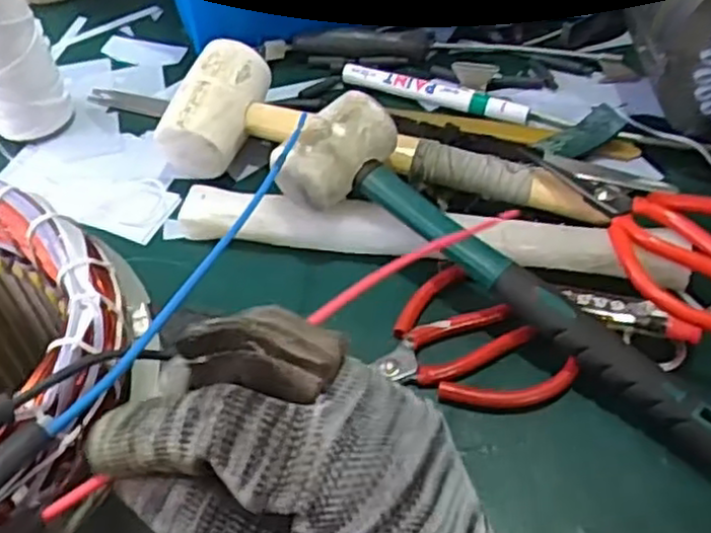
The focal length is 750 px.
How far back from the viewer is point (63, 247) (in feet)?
0.804

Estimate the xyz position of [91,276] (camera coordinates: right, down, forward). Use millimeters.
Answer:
(-85, 3, 241)

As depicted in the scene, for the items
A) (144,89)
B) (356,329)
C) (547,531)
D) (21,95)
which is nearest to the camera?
(547,531)

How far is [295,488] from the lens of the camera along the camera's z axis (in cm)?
17.3

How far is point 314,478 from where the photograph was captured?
0.174m

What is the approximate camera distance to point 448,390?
0.398 metres

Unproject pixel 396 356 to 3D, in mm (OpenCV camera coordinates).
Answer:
(22, 49, 409)

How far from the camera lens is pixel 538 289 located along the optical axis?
392 millimetres

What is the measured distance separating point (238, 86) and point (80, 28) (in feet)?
0.721

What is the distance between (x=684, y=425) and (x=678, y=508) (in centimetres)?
3.9

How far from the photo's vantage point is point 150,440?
184 millimetres

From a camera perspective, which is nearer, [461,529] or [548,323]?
[461,529]

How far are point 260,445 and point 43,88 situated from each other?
1.411 feet

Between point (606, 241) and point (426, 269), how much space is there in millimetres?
103

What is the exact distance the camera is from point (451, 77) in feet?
1.826

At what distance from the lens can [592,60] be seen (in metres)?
0.566

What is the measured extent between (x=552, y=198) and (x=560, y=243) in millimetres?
40

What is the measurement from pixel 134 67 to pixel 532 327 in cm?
38.4

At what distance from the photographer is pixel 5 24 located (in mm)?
477

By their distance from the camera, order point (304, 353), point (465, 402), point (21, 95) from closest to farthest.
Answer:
point (304, 353), point (465, 402), point (21, 95)

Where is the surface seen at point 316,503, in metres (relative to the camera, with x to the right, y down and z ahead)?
(-0.009, 0.055, 0.173)

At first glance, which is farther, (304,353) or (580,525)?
(580,525)
